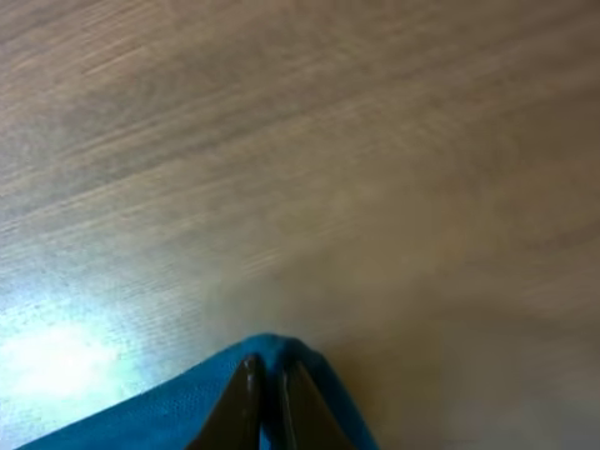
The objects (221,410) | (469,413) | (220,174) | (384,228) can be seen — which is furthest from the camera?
(220,174)

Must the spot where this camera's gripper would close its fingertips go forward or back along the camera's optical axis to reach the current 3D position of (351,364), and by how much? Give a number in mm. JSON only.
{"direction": "forward", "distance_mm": 55}

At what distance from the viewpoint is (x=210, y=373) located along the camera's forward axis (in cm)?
16.0

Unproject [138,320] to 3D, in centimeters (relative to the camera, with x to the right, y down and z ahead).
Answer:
(-7.1, 4.2, 17.5)

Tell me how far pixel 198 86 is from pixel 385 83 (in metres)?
0.090

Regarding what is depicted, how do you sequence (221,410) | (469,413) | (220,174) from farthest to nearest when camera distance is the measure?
1. (220,174)
2. (469,413)
3. (221,410)

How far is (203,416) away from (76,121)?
0.165 meters

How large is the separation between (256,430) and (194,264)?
0.118m

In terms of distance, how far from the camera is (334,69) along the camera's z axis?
180 millimetres

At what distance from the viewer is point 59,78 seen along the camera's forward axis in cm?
22.3

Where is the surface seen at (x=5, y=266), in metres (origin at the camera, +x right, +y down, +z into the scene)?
(-0.153, 0.022, 0.201)

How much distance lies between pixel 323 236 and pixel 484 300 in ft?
0.204

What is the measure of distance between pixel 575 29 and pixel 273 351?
16.8 centimetres

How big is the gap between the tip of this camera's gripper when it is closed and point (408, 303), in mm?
72

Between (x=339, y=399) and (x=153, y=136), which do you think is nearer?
(x=339, y=399)

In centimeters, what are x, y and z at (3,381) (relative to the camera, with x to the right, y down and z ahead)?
(-14.2, 7.5, 18.5)

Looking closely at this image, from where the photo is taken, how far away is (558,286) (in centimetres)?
14.0

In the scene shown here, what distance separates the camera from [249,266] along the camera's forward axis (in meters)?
0.168

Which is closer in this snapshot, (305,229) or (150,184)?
(305,229)

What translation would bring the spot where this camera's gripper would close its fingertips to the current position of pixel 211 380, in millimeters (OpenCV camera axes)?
(-30, 27, 64)

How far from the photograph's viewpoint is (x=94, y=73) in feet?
0.712

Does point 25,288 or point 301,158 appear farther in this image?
point 25,288

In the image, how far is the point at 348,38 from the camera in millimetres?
183

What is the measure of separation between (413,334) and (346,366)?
0.027 meters

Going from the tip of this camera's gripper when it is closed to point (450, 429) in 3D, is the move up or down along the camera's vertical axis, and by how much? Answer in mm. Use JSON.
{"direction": "down", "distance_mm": 34}

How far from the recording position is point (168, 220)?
18.3 centimetres

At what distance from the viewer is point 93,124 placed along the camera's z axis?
20.8 cm
